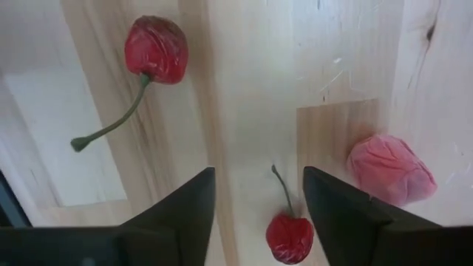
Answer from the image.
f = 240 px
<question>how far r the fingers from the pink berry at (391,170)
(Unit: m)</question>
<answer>My estimate: 0.055 metres.</answer>
